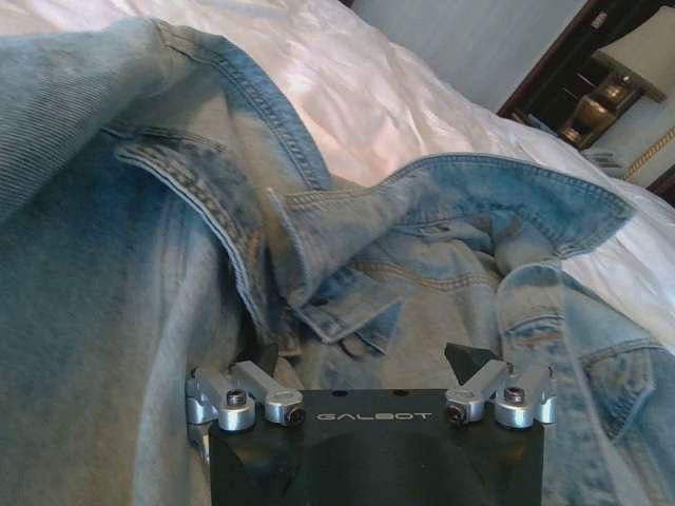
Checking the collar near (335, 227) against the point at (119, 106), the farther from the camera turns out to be the collar near (335, 227).
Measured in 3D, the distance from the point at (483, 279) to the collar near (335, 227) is 18 cm.
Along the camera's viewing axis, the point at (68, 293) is 15 cm out.
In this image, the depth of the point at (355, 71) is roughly 76 cm.
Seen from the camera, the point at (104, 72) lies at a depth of 15 cm.
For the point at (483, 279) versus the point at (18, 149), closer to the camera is the point at (18, 149).
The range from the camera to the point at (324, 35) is 88 cm.
